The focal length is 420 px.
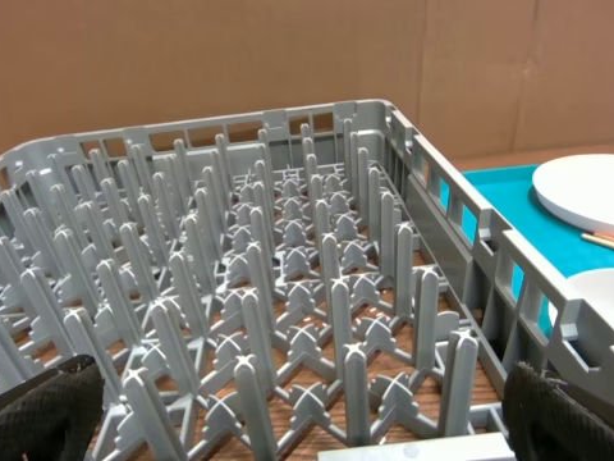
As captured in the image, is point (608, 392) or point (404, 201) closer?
point (608, 392)

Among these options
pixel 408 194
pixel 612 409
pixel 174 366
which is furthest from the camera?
pixel 408 194

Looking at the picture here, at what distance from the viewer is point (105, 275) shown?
0.285m

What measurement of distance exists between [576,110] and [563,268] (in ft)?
1.114

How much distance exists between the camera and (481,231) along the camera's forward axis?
284 millimetres

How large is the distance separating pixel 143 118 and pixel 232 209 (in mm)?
216

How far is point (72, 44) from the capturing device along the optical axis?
543mm

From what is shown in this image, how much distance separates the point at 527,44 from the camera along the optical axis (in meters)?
0.545

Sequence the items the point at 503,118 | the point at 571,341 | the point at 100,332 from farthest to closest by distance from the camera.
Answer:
1. the point at 503,118
2. the point at 100,332
3. the point at 571,341

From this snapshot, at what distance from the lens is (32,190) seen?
0.531 meters

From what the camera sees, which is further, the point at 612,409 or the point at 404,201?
the point at 404,201

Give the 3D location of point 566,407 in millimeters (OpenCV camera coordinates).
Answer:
(47, 32, 74)

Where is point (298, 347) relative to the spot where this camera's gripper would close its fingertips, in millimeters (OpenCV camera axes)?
(-4, 49, 199)

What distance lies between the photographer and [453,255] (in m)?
0.339

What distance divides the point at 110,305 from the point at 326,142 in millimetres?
369

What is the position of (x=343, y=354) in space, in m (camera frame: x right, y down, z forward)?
(0.023, 0.078, 0.262)

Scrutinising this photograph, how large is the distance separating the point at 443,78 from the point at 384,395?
461 millimetres

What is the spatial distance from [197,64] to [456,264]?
426 millimetres

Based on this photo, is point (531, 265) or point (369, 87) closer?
point (531, 265)

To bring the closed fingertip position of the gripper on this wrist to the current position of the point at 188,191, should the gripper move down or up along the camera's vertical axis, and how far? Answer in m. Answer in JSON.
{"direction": "up", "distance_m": 0.086}

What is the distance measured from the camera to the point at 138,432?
0.807ft

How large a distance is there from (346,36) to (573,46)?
304 millimetres

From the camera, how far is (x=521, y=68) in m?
0.561

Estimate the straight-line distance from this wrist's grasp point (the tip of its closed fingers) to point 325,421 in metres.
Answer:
0.173

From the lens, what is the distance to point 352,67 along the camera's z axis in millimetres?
555

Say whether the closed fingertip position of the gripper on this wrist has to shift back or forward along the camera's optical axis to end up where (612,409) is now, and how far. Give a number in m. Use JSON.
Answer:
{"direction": "back", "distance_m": 0.025}

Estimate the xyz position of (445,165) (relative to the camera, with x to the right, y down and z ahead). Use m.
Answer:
(0.115, -0.054, 0.346)
